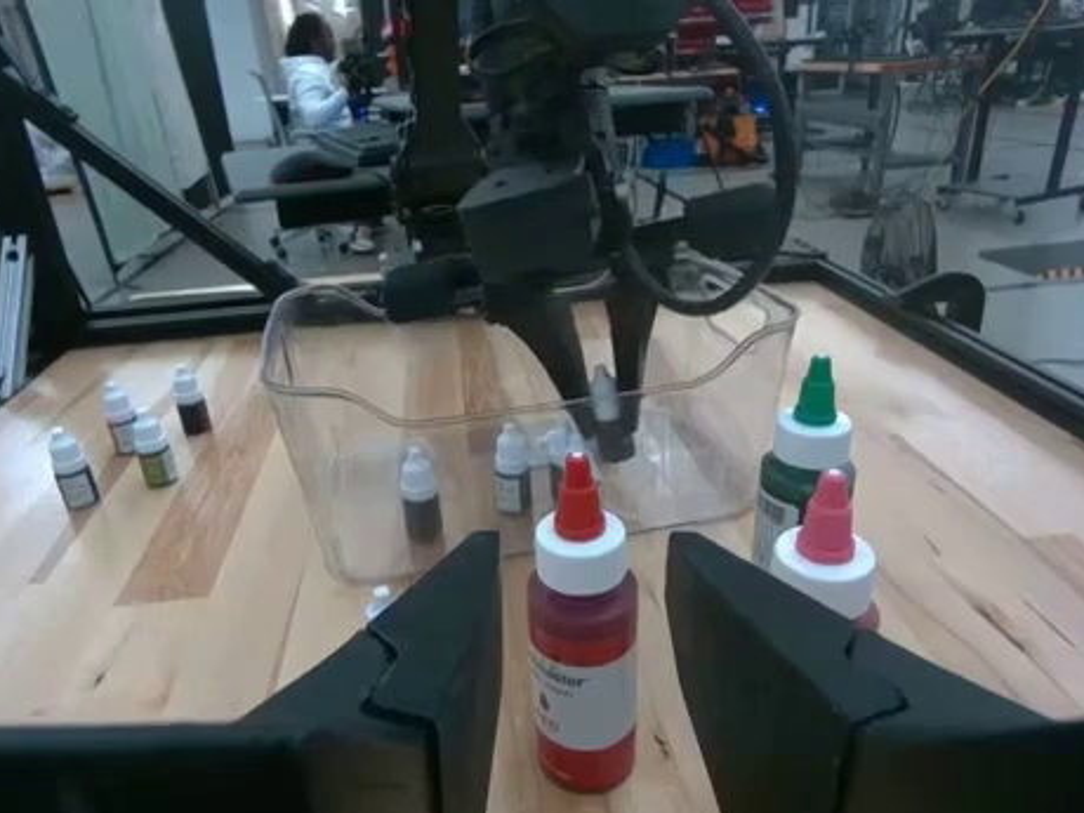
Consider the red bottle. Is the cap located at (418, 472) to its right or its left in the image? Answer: Left
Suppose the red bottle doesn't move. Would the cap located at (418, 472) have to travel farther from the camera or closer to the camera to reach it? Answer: Closer
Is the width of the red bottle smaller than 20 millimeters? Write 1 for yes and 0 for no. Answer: 0
